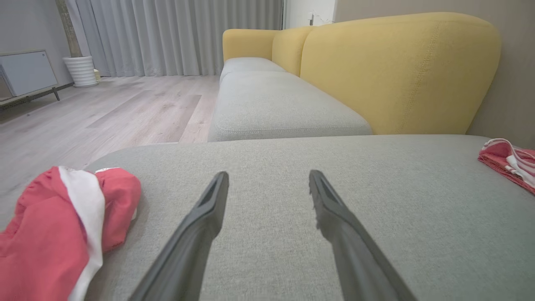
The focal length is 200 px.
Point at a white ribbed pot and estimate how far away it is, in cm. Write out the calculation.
Pixel: (78, 64)
Opposite edges: (70, 73), (93, 68)
Span in pixels = sqrt((93 - 70)**2 + (73 - 68)**2) = 24 px
True span ~ 28.4 cm
Depth = focal length * true span / span in pixels = 200 * 28.4 / 24 = 236.7 cm
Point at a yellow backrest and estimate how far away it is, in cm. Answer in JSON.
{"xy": [406, 66], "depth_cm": 61.2}
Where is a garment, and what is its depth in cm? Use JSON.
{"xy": [77, 205], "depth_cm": 19.2}
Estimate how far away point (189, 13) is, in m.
3.058
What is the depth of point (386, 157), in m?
0.393
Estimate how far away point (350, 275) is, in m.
0.063
